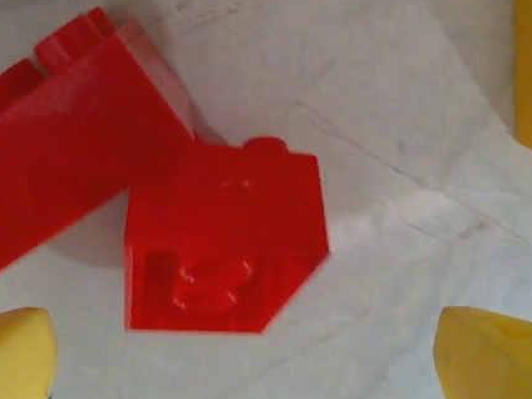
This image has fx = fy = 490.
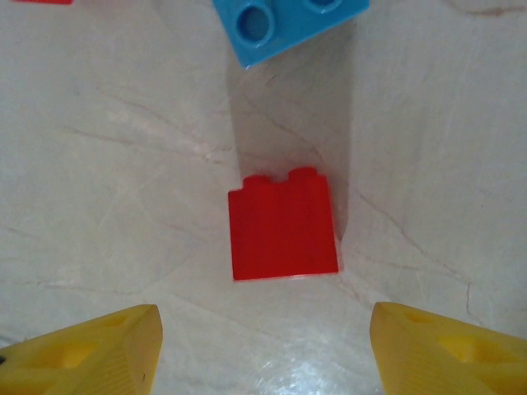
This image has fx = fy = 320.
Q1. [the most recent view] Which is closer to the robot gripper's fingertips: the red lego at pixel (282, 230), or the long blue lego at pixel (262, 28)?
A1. red lego

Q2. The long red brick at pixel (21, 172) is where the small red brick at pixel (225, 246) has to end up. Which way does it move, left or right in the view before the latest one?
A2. left

